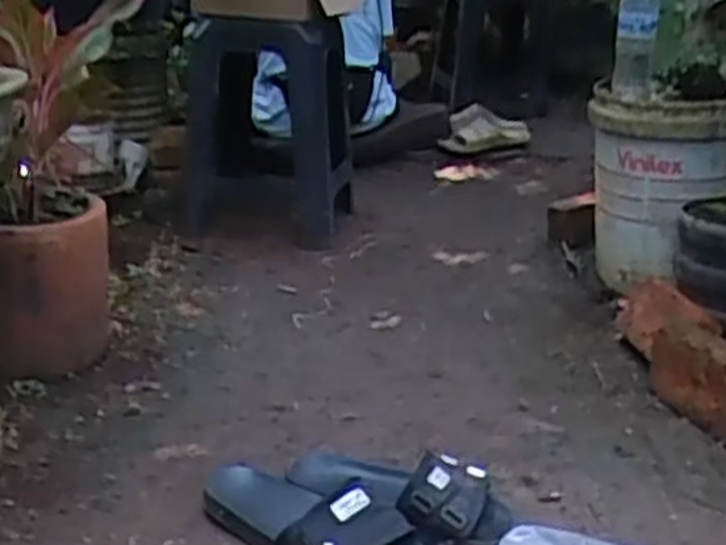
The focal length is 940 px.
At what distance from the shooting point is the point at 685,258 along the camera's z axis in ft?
5.055

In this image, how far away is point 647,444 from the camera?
4.064 ft

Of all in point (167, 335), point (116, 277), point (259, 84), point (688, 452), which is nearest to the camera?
point (688, 452)

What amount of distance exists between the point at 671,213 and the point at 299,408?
2.815ft

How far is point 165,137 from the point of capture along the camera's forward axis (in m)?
1.867

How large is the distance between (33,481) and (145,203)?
0.900 meters

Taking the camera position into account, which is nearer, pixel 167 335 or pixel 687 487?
pixel 687 487

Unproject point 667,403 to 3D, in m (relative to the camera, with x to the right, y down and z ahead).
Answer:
(0.434, 0.186, 1.334)

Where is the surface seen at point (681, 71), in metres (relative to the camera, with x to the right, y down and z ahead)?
(0.615, -0.387, 1.807)

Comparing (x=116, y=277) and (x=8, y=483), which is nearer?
(x=8, y=483)

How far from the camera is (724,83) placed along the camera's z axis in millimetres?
1821

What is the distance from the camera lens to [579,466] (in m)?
1.162

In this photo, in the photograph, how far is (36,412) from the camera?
1.205 metres

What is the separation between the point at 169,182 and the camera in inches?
74.69

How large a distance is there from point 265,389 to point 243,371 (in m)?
0.060

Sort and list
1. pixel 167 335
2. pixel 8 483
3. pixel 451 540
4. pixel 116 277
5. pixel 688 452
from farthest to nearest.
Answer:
1. pixel 116 277
2. pixel 167 335
3. pixel 688 452
4. pixel 8 483
5. pixel 451 540

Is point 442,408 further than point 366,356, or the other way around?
point 366,356

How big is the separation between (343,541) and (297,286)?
0.789 m

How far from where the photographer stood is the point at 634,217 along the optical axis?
179.3 centimetres

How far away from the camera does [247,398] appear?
1.301m

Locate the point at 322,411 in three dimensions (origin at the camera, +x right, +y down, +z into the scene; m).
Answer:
(-0.055, 0.190, 1.289)

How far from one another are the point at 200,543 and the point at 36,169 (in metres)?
0.521

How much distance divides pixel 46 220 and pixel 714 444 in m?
0.913
